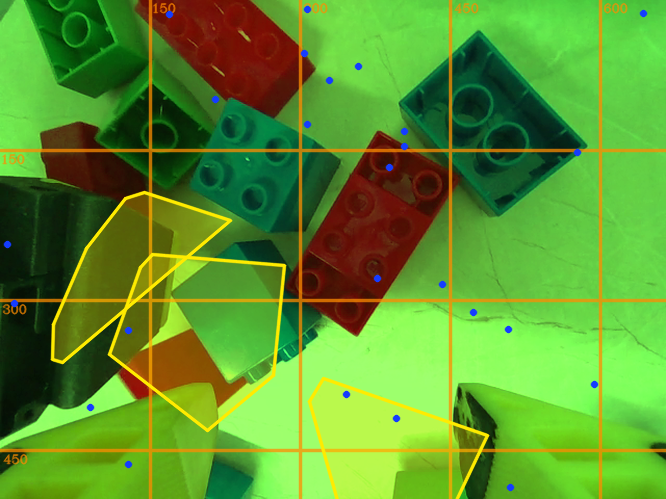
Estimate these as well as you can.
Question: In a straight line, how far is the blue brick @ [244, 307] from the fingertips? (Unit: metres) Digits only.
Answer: 0.055

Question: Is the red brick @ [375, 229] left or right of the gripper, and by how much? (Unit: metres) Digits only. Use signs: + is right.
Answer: +0.014

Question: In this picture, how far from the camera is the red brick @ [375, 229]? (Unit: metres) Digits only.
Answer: 0.136

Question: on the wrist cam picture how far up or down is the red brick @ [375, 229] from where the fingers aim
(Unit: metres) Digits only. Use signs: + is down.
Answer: -0.019

